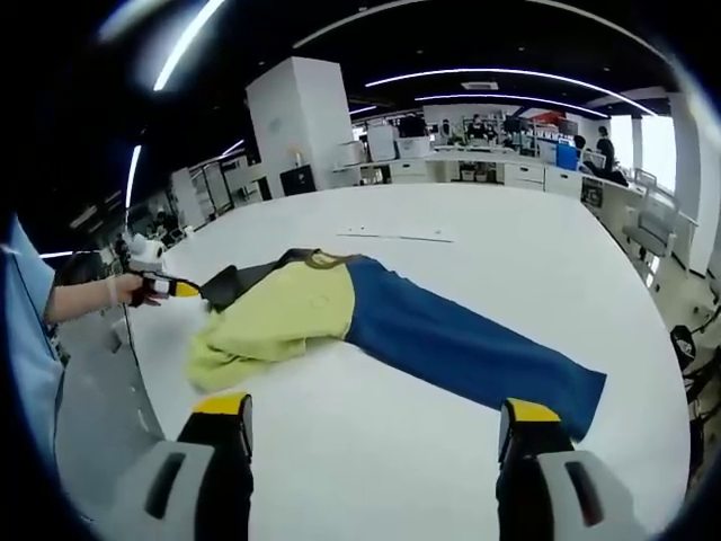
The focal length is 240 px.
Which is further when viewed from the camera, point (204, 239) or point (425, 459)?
point (204, 239)

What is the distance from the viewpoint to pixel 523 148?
3939 millimetres

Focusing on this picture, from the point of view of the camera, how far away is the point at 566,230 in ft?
1.398

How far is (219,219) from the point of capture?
1.441 metres

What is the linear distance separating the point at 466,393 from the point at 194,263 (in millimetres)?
952

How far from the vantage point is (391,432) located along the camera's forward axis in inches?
7.18

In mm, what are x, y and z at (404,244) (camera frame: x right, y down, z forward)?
(69, -94, 485)

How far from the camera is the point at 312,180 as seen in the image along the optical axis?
101.24 inches

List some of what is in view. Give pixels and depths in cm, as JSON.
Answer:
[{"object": "wide white table", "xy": [473, 259], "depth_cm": 38.9}, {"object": "garment", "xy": [372, 321], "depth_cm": 29.3}]

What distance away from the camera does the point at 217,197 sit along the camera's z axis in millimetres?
5067

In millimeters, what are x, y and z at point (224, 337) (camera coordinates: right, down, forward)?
(-187, 62, 258)

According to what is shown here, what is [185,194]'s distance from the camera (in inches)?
171.79

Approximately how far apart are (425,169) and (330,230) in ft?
6.170

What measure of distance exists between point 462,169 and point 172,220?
20.573 feet

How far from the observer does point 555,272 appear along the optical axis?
0.315 meters

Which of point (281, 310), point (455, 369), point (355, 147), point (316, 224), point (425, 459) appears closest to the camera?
point (425, 459)

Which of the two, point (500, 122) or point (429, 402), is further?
point (500, 122)

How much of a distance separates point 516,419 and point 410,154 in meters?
2.508
